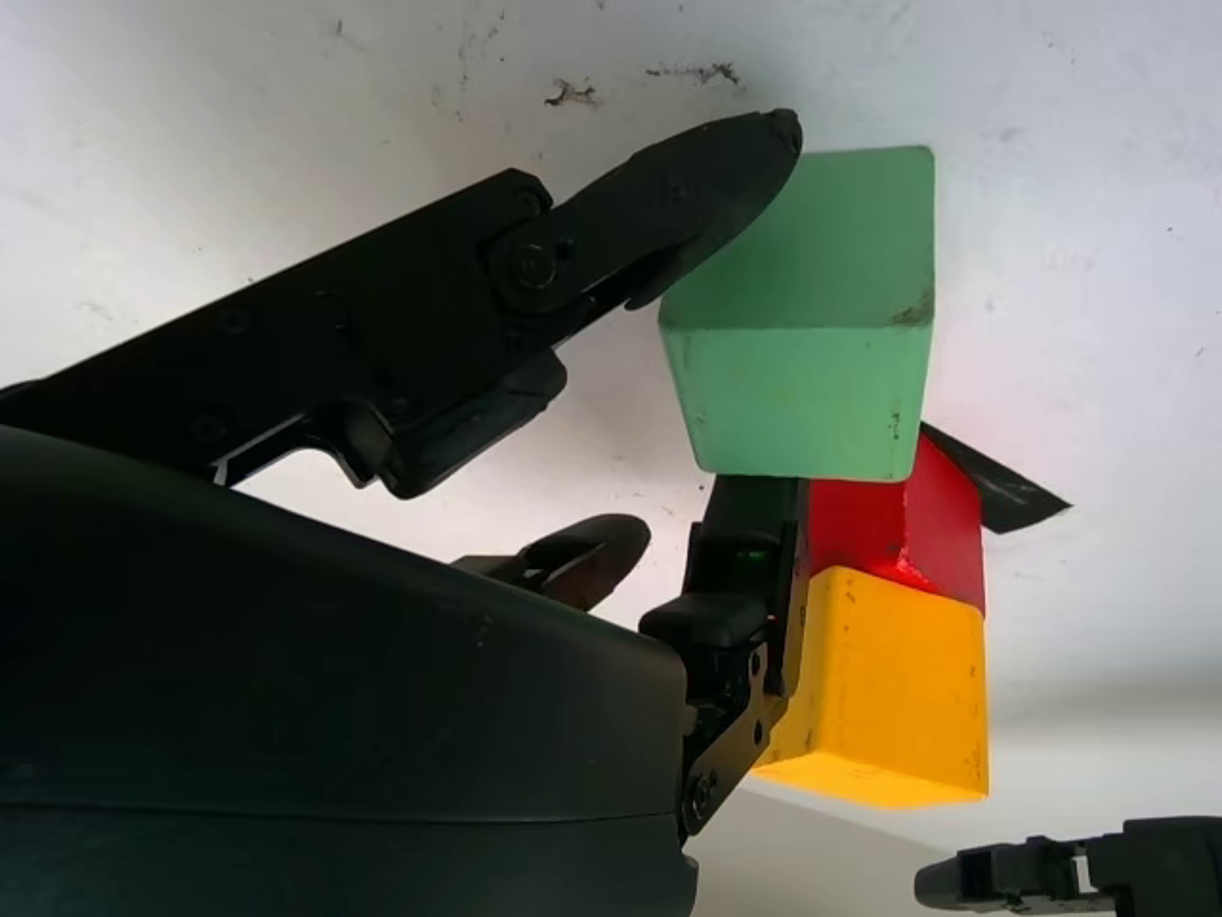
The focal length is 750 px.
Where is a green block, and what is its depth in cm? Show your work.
Position in the image: (795, 335)
Opposite edges: (661, 314), (932, 314)
Span in the image = 932 − 661 = 271 px
Actual span ≈ 4.3 cm
Depth = focal length × actual span / span in the image = 750 × 4.3 / 271 = 11.9 cm
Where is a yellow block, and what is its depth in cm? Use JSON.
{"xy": [884, 725], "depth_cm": 17.6}
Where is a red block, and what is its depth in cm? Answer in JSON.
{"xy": [909, 533], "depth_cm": 19.2}
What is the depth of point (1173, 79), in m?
0.123
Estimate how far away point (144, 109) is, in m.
0.179
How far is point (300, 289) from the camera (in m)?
0.075
